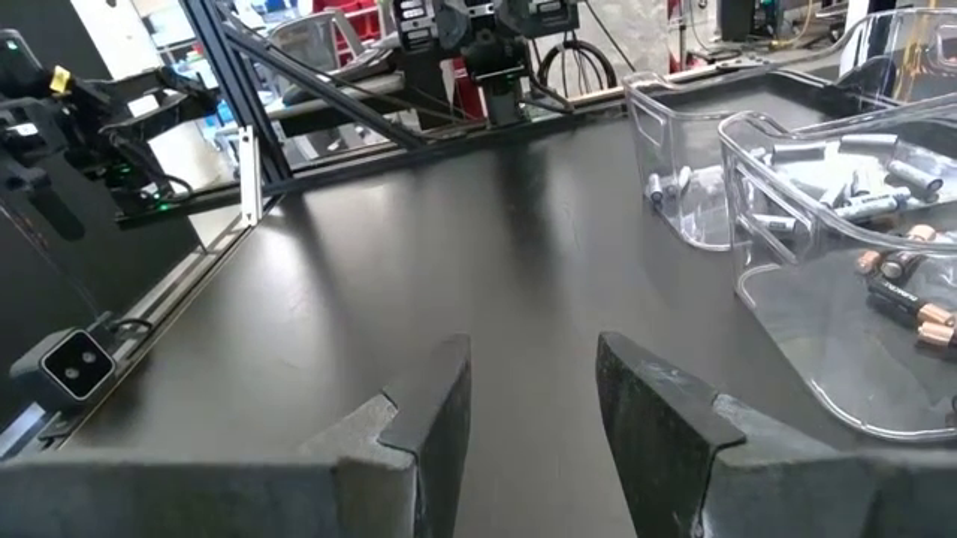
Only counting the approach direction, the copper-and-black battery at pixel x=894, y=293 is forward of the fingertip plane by 8.6cm.
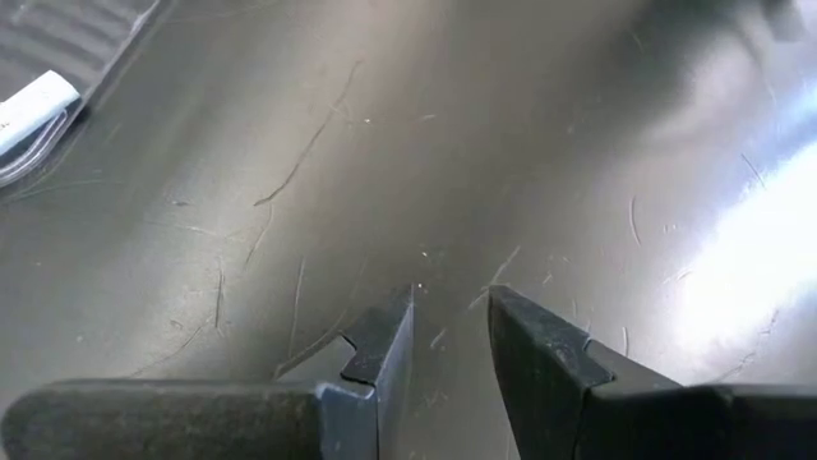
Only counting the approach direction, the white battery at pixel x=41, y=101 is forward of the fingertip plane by 4.8cm.
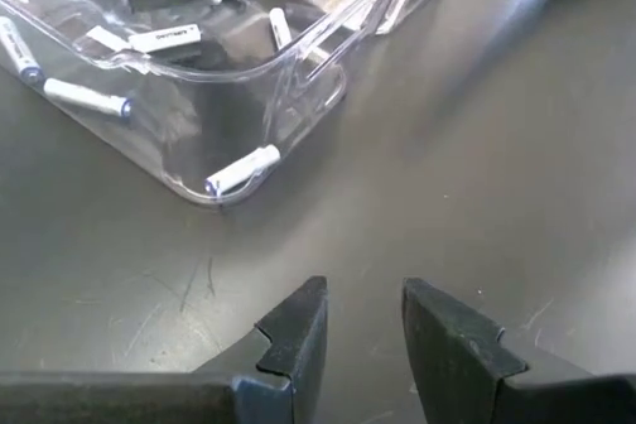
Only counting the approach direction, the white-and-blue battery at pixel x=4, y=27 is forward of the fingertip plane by 16.1cm.
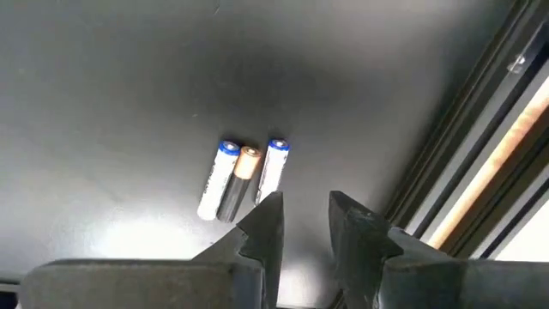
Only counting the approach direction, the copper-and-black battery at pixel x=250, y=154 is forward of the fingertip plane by 2.7cm.
